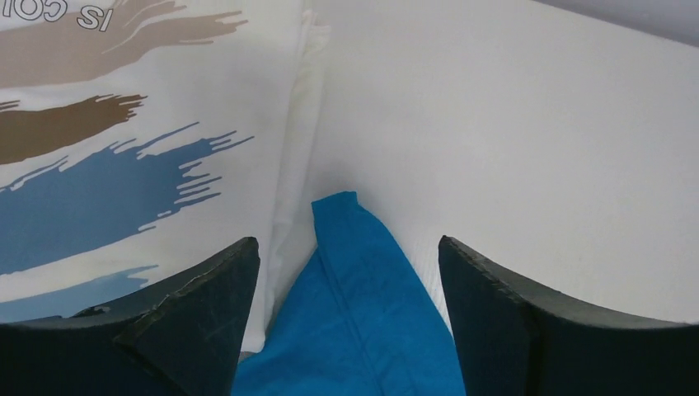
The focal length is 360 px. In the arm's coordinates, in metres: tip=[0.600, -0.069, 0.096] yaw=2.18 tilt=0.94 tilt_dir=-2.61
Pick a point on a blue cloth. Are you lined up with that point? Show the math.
Blue cloth: pixel (360, 341)
Going straight down, the gripper lands at: (333, 241)
Offset right in the picture ~ 0.014 m
Offset up in the picture ~ -0.056 m
Picture right, in the arm's axes = (cos(yaw), sin(yaw)) = (cos(2.18), sin(2.18)) = (-0.572, 0.820)
Picture up, in the arm's axes = (-sin(yaw), cos(yaw)) = (-0.820, -0.572)
Move = offset right * picture right + offset up * picture up = 0.014 * (-0.572, 0.820) + (-0.056) * (-0.820, -0.572) = (0.038, 0.044) m
Target = tip + move = (0.600, -0.069) + (0.038, 0.044) = (0.638, -0.025) m
Distance to move = sqrt(0.038**2 + 0.044**2) = 0.058 m
Lined up (within 0.02 m)? 0.058 >= 0.02, so no
